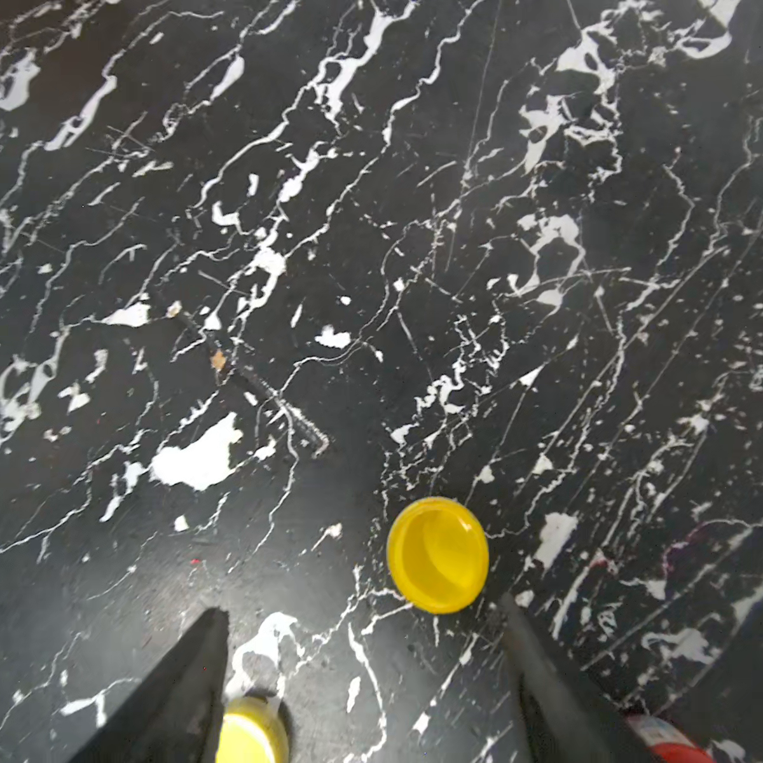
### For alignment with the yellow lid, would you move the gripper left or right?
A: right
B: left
A

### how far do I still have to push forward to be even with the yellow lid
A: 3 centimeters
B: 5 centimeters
A

